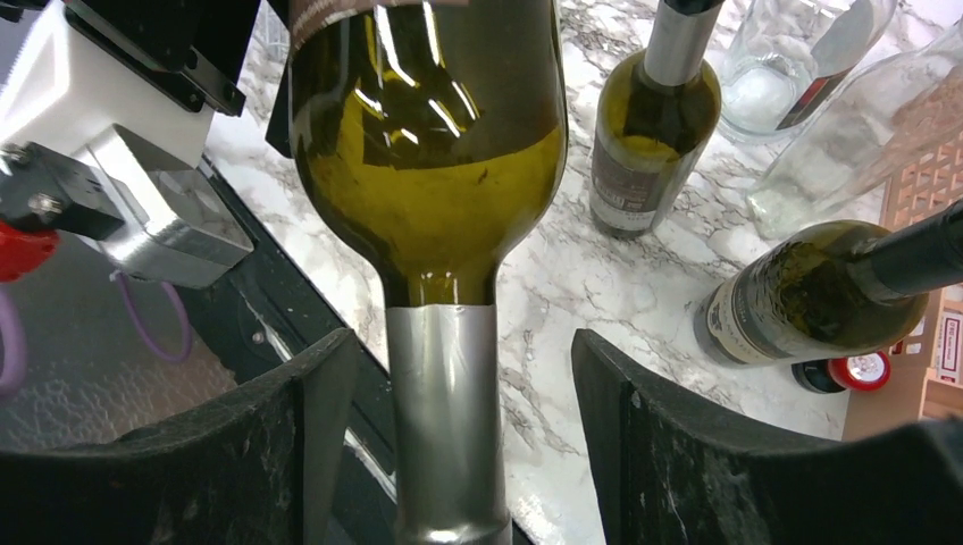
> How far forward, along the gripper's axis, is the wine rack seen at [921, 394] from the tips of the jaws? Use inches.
2.7
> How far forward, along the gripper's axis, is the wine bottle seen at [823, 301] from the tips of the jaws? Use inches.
2.6
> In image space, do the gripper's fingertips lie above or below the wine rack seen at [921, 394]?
above
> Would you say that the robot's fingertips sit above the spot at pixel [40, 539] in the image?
yes
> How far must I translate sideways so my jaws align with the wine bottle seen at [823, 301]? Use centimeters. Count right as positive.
+17.7
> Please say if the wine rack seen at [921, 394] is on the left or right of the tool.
right
